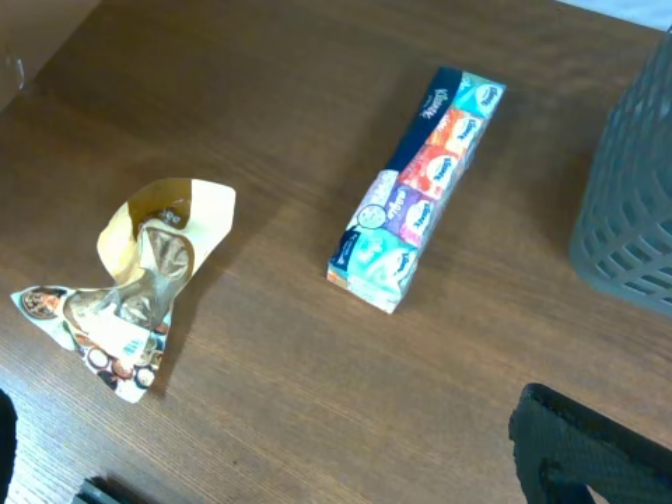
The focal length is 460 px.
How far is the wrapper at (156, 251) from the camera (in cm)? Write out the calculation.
True span ≈ 19.9 cm
Opposite edges: (73, 350), (214, 183)
Span in the image = √((214 - 73)² + (350 - 183)²) = 219 px
Distance from the camera = focal length × true span / span in the image = 460 × 19.9 / 219 = 41.8 cm
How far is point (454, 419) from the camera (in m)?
0.40
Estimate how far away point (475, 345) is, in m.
0.43
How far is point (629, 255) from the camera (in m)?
0.36
